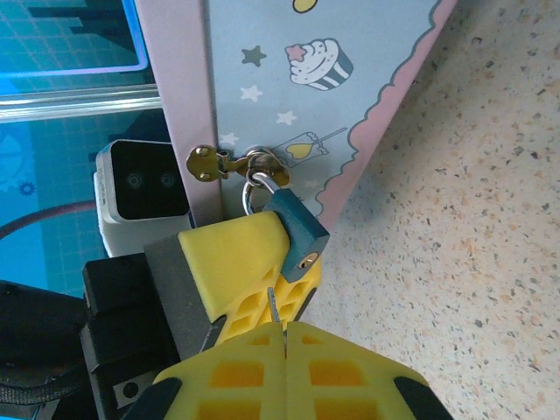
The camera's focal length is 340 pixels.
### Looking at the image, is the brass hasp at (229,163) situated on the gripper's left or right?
left

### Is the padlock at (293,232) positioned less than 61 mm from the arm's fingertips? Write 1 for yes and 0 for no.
1

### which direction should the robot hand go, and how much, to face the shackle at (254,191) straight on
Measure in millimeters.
13 left / 19 up

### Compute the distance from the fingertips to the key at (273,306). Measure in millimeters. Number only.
31

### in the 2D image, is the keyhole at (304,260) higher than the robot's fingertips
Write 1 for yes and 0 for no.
1

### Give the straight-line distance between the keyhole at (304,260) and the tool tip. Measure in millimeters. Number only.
30

